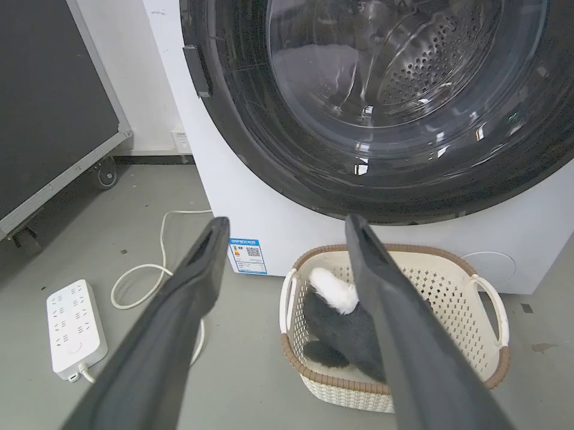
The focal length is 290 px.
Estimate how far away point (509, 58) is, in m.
0.333
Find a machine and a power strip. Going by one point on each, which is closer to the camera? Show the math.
Machine: pixel (431, 115), depth ≈ 39.5 cm
Power strip: pixel (78, 339), depth ≈ 57.7 cm
Compare the depths: 39.5 < 57.7
Answer: machine
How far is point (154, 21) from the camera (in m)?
0.358
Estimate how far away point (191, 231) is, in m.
0.845
